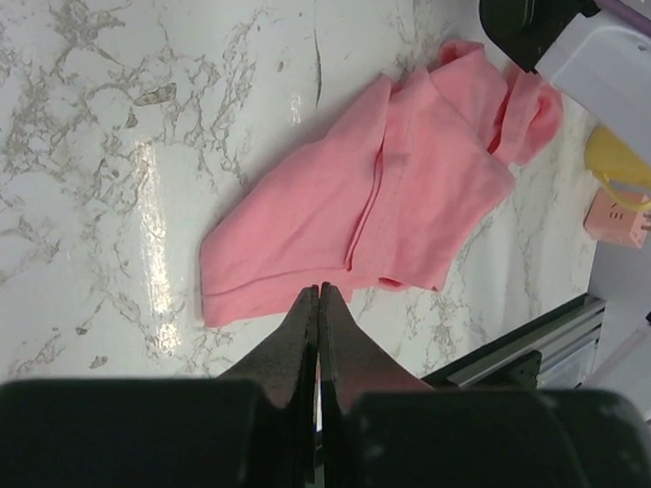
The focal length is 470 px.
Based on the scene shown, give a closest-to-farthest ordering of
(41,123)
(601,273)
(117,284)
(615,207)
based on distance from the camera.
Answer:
(41,123) → (117,284) → (615,207) → (601,273)

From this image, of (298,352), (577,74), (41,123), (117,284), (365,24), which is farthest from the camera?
(365,24)

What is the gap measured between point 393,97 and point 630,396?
1.058 feet

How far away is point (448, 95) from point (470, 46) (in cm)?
4.4

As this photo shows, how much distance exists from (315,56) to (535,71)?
0.156 m

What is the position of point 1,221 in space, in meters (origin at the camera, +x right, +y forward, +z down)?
(-0.169, 0.241, -0.012)

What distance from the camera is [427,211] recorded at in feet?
1.287

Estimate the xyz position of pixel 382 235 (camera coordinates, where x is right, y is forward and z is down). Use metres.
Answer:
(0.045, 0.370, -0.007)

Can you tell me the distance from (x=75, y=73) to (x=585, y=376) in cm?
86.5

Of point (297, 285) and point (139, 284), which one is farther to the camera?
point (297, 285)

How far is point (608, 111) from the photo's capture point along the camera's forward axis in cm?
30.7

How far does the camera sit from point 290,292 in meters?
0.356

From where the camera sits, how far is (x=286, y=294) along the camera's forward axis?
35.5cm

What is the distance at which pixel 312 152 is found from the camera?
0.317 m

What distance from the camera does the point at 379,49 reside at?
0.357 metres

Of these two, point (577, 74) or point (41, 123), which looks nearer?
point (41, 123)

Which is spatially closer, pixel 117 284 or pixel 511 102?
pixel 117 284

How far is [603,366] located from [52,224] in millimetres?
450

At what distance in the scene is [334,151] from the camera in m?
0.321

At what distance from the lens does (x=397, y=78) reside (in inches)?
14.81

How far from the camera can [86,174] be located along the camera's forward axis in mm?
259

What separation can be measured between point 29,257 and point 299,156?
17.1 centimetres

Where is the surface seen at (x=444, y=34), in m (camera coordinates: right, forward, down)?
(0.101, 0.394, -0.179)
